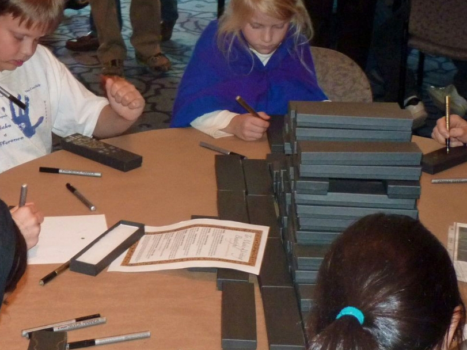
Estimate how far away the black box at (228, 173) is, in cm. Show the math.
Edge pixels: (230, 155), (230, 190)
True size parallel to the image plane ≈ 8.9 cm
Size in pixels = 190 - 155 = 35 px
Focal length ≈ 750 px
Distance from the camera = focal length * true size / size in pixels = 750 * 8.9 / 35 = 190.7 cm
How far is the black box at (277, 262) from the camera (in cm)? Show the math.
Edge pixels: (275, 238), (275, 286)
True size parallel to the image plane ≈ 9.8 cm
Size in pixels = 286 - 238 = 48 px
Distance from the camera = focal length * true size / size in pixels = 750 * 9.8 / 48 = 153.1 cm
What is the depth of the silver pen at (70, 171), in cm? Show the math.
Edge pixels: (38, 169), (101, 175)
True size parallel to the image plane ≈ 15.8 cm
Size in pixels = sqrt((101 - 38)^2 + (175 - 169)^2) = 63 px
Distance from the camera = focal length * true size / size in pixels = 750 * 15.8 / 63 = 188.1 cm
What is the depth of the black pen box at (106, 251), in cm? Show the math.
Edge pixels: (77, 272), (140, 223)
True size parallel to the image plane ≈ 16.8 cm
Size in pixels = sqrt((140 - 77)^2 + (272 - 223)^2) = 80 px
Distance from the camera = focal length * true size / size in pixels = 750 * 16.8 / 80 = 157.5 cm
